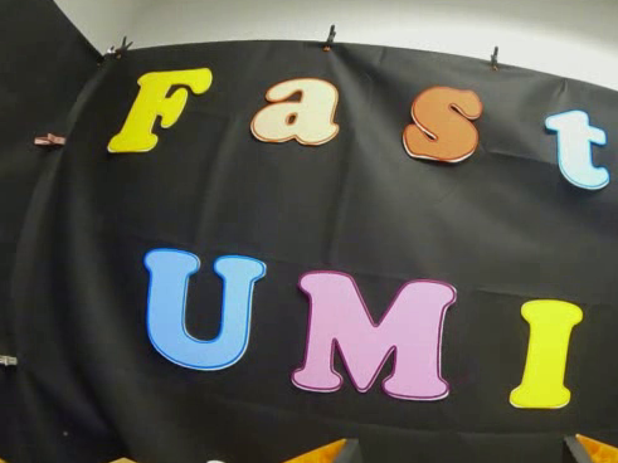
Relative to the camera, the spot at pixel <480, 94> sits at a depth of 107.0 centimetres.
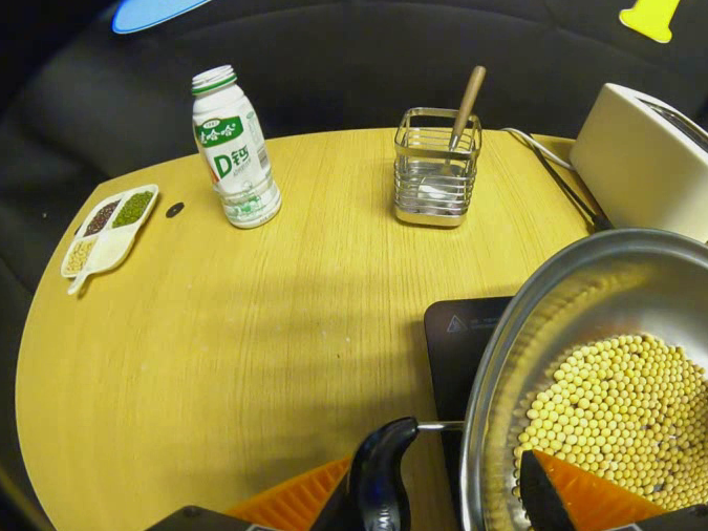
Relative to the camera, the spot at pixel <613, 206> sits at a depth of 29.2 centimetres.
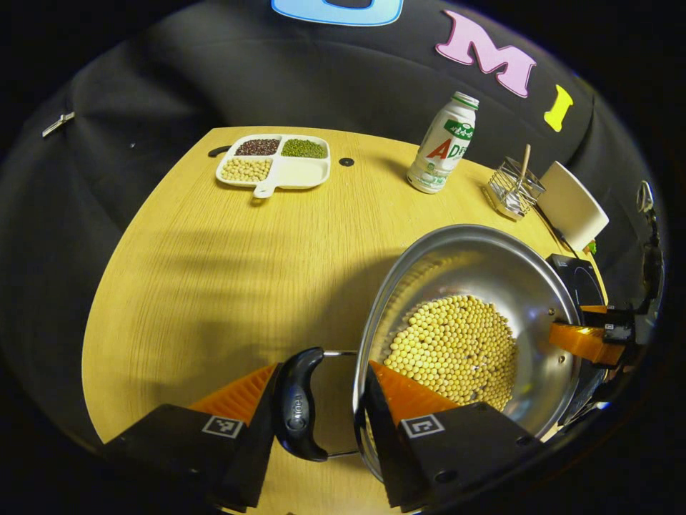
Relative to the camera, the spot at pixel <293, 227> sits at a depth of 24.1 centimetres.
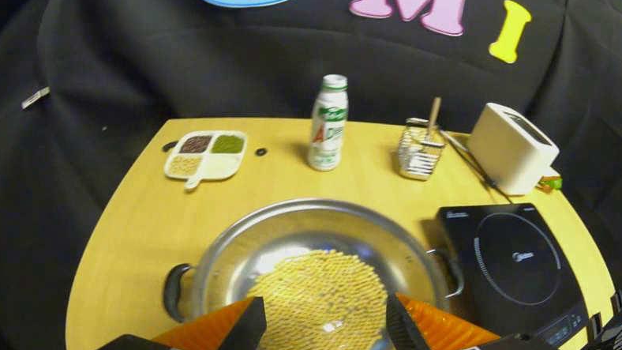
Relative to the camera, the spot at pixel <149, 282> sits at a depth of 27.0 centimetres.
